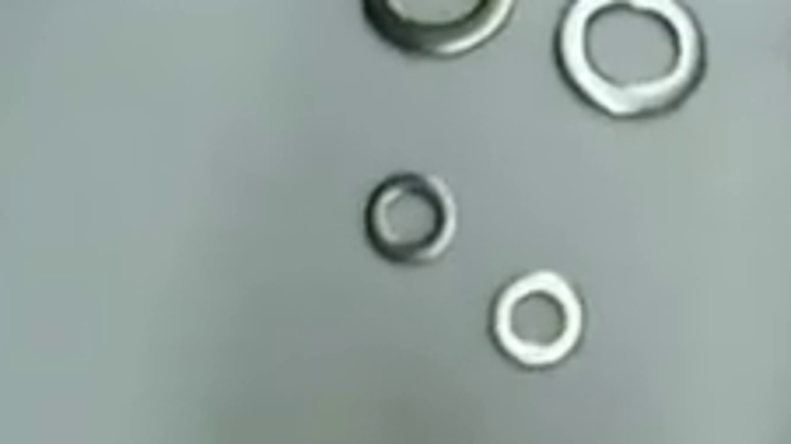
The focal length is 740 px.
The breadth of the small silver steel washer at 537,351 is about 1.9 centimeters.
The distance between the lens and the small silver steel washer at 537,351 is 14.9 centimeters.
